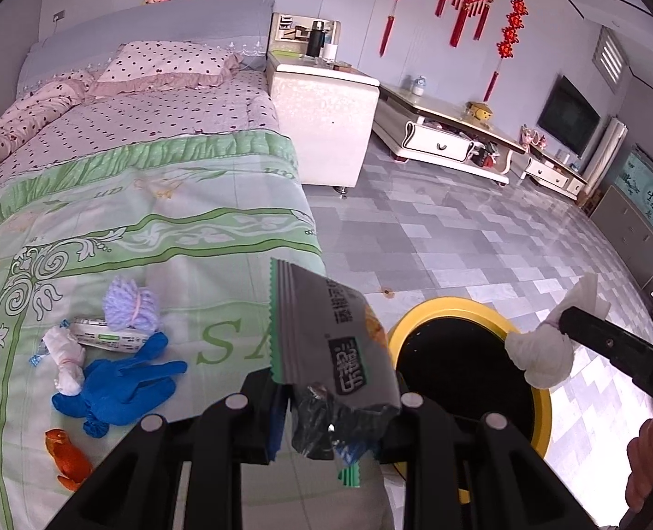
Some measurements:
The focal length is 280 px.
* **camera depth of the green floral bedspread at (137, 222):** 14.9 inches
* **dist the low TV cabinet at (451, 134) to the grey snack wrapper at (326, 333):** 85.3 inches
* **the green floral bedspread at (137, 222) → the white nightstand at (322, 116) length:** 36.8 inches
* **the blue glove at (123, 386) observed depth:** 7.5 inches
* **far object the low TV cabinet at (451, 134) vs the white nightstand at (322, 116):** the low TV cabinet
* **depth at the grey snack wrapper at (326, 333):** 3.4 inches
* **range to the point at (522, 137):** 100.3 inches
* **viewer distance to the flat packet at (105, 336):** 9.5 inches
